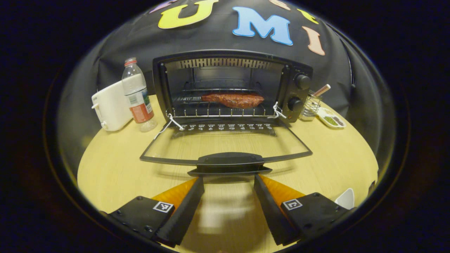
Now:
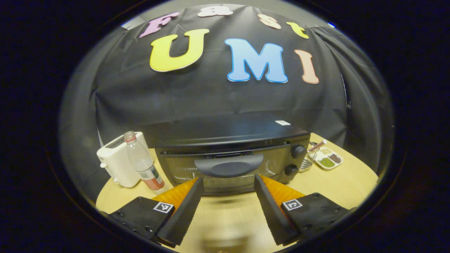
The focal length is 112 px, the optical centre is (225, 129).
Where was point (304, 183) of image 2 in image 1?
[308, 132]
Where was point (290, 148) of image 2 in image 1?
[293, 73]
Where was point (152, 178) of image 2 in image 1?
[141, 104]
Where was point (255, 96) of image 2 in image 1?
[259, 51]
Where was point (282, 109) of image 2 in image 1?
hidden
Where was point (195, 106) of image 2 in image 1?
hidden
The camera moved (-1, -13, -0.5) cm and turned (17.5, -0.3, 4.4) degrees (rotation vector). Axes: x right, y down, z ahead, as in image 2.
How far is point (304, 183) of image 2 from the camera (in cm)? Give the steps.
Same point in image 1: (308, 132)
Lens distortion: too large to triangulate
Depth ≈ 25.9 cm
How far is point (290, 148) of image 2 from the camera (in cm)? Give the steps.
Same point in image 1: (293, 73)
Lens distortion: too large to triangulate
Depth ≈ 20.9 cm
